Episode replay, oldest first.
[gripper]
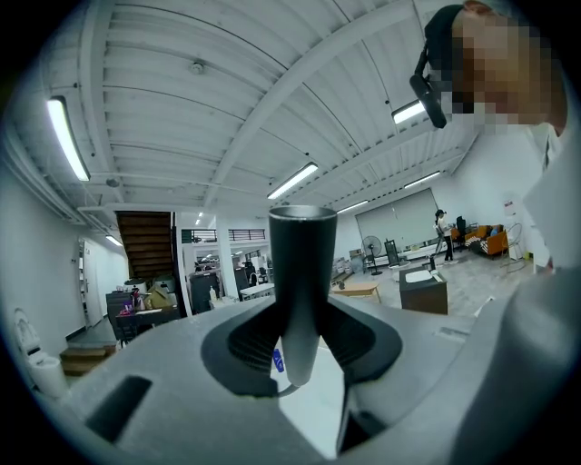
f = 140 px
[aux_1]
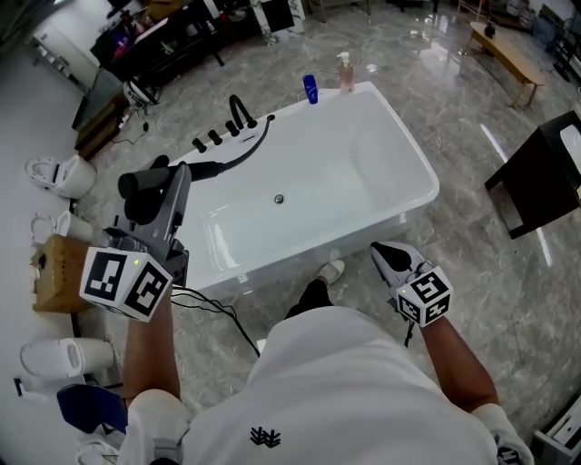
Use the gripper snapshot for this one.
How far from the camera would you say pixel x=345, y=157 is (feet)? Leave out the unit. 7.8
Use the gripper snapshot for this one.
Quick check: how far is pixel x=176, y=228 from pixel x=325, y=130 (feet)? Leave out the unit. 11.3
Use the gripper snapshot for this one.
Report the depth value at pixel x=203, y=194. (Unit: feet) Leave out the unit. 8.4
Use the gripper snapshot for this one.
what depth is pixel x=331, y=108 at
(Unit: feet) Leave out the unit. 4.3
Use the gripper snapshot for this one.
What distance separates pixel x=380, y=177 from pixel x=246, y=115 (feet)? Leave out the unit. 12.3
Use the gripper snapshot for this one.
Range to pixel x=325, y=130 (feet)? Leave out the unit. 5.5
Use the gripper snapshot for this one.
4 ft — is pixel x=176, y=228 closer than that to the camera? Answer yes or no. No.
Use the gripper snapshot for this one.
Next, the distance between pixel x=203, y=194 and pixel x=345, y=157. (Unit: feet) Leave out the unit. 9.8
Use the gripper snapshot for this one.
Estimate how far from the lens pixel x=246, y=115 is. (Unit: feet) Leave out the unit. 4.0
